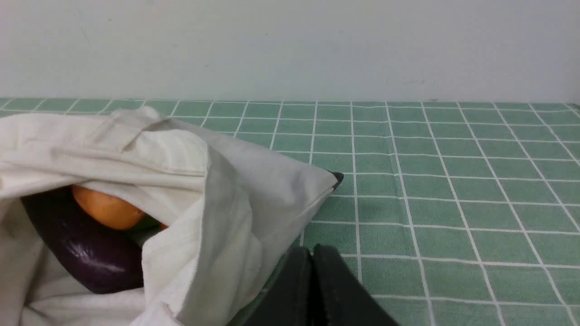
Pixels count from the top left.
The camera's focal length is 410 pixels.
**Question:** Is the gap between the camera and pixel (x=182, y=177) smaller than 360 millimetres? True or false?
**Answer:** True

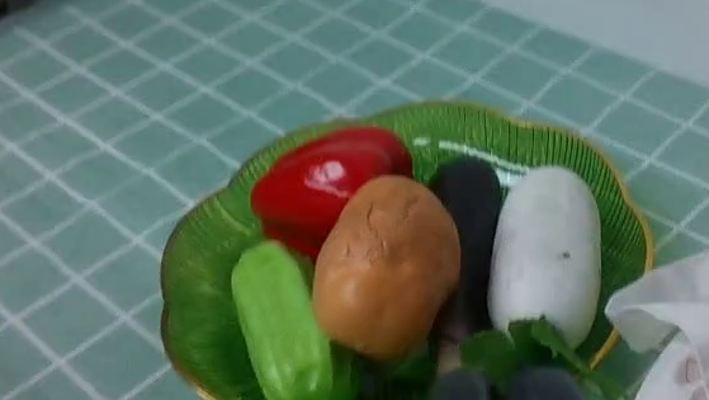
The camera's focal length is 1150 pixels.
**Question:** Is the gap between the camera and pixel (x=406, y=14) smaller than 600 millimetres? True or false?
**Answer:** False

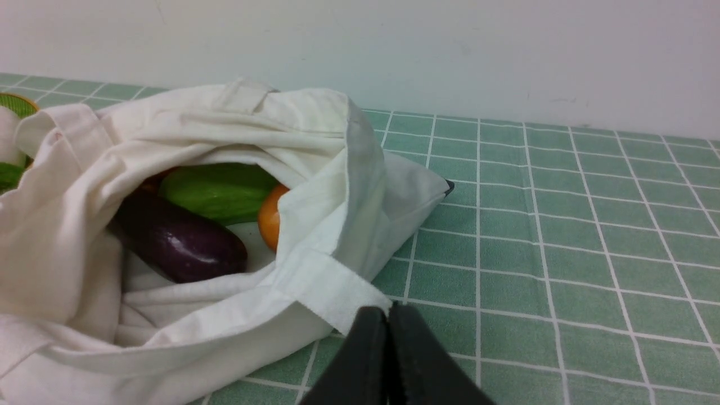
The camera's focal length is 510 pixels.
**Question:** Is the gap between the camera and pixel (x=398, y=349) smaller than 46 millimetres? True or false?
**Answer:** False

